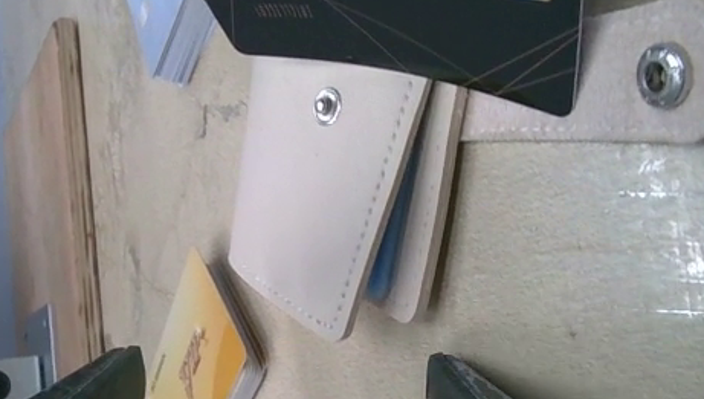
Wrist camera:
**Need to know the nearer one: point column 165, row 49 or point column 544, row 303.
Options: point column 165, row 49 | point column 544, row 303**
point column 544, row 303

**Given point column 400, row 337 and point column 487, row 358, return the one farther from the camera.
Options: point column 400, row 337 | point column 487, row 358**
point column 400, row 337

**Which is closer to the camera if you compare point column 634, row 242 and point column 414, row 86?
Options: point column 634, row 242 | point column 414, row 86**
point column 634, row 242

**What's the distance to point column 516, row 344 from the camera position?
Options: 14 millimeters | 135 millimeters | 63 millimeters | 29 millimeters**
135 millimeters

